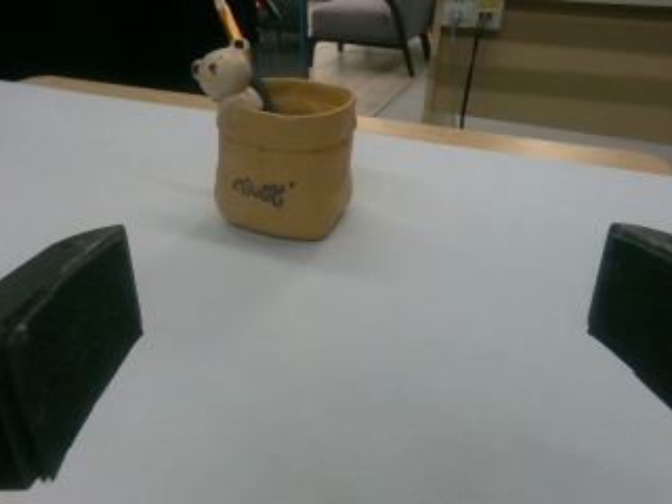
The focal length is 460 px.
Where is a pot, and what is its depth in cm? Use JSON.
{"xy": [286, 158], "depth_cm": 24.1}
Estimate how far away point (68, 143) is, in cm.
40.0
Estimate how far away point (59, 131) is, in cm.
42.5
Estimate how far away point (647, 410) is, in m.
0.17
